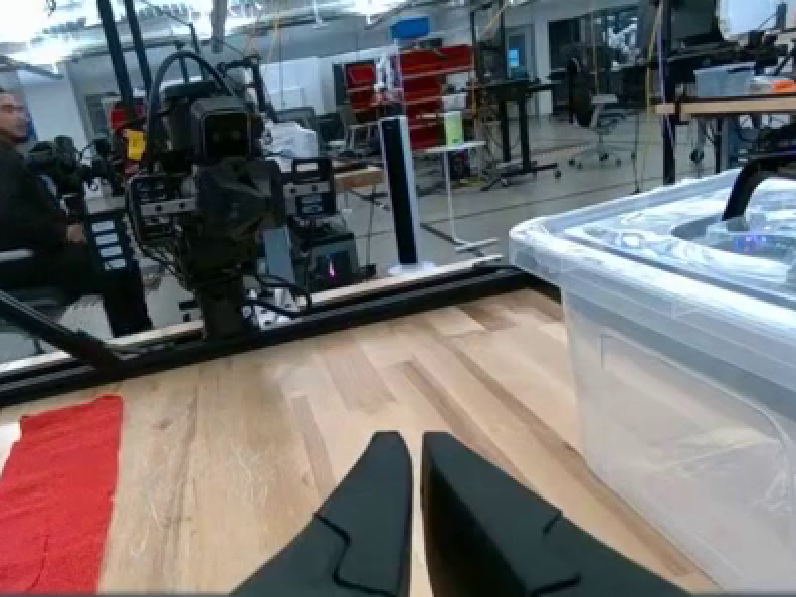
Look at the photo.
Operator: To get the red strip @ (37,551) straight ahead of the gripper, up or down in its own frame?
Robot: down
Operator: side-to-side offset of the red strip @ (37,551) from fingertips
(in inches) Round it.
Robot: 9 left
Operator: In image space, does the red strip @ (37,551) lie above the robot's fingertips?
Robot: no
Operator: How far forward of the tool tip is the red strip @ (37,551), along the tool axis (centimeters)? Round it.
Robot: 27
